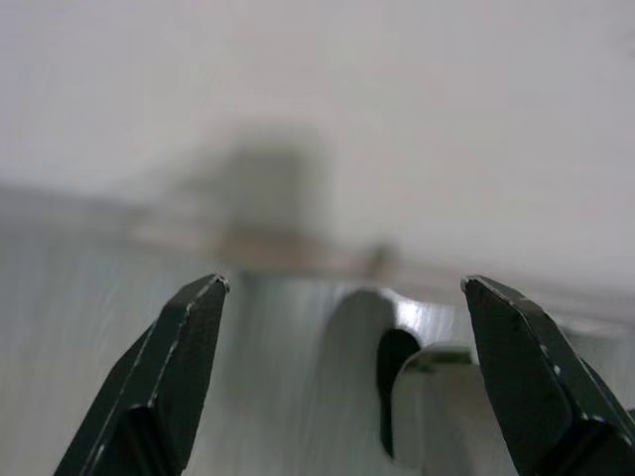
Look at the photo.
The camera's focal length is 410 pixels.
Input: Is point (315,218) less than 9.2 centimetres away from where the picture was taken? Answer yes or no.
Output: no
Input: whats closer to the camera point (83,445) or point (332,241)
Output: That's point (83,445).
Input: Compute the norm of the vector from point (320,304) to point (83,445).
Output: That's roughly 58.3 centimetres.
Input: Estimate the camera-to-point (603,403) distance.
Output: Close to 6.6 centimetres.
